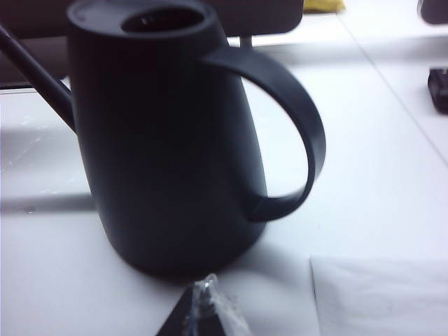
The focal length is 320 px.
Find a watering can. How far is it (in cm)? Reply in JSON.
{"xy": [164, 134], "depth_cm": 17.7}
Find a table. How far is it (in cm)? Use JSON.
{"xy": [377, 203], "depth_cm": 27.5}
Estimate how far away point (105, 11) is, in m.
0.184
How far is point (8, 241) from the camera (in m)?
0.278
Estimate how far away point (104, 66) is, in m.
0.163
